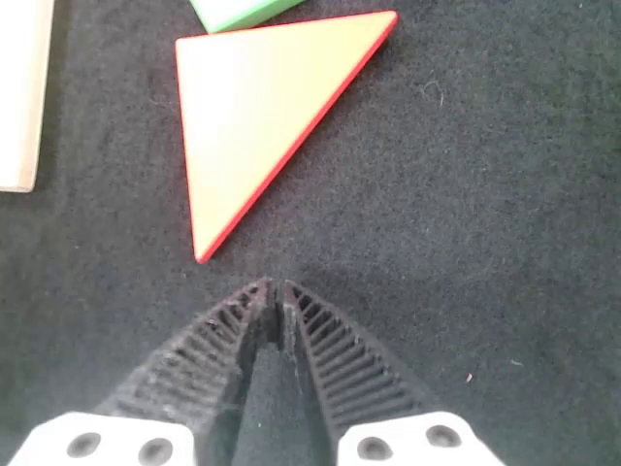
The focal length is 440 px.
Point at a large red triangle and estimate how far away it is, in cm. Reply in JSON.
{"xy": [263, 107], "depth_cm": 13.1}
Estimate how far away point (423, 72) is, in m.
0.139
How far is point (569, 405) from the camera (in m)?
0.134
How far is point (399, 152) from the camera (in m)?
0.139
